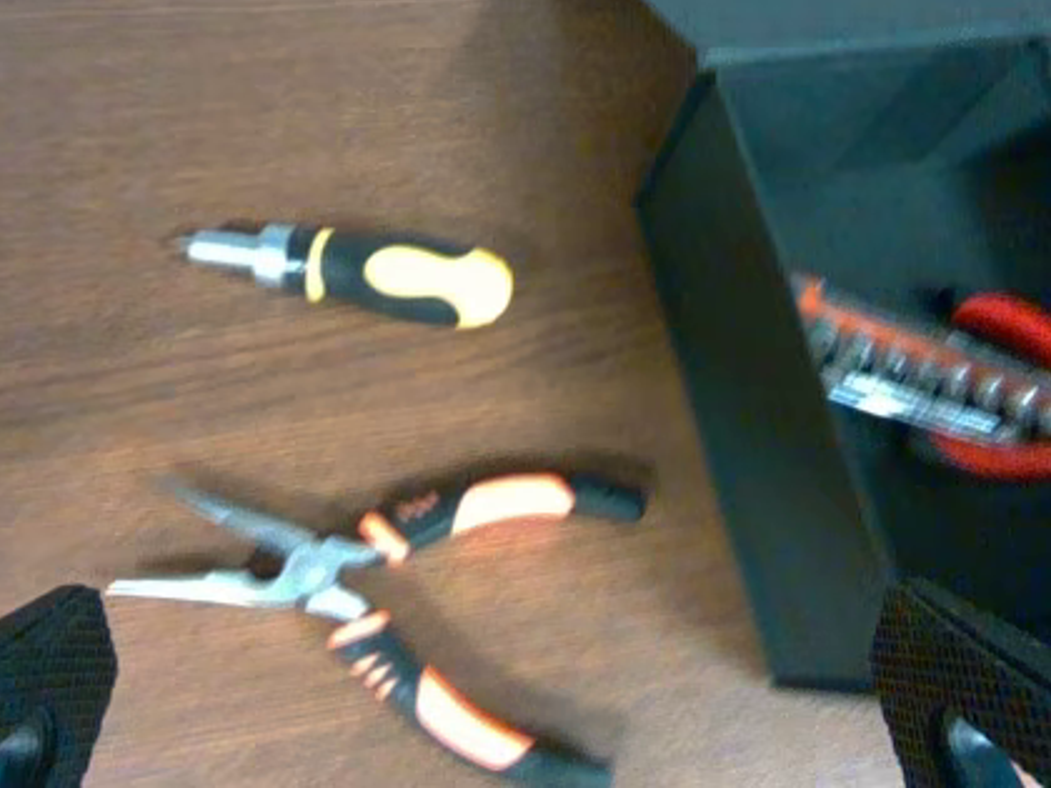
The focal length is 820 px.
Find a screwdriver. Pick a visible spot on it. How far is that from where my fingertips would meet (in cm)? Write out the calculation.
Where the fingertips would meet: pixel (490, 627), depth ≈ 9.5 cm
Screwdriver: pixel (421, 278), depth ≈ 26.6 cm
Ahead = object depth - fingertip depth = 26.6 - 9.5 = 17.1 cm
Right of the fingertips ≈ -2.4 cm
Down from the fingertips ≈ -5.4 cm
Straight-line distance = √(ahead² + right² + down²) = √(17.1² + (-2.4)² + (-5.4)²) = 18.1 cm
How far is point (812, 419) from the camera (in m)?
0.218
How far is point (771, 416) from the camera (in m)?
0.239
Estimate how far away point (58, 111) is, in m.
0.307
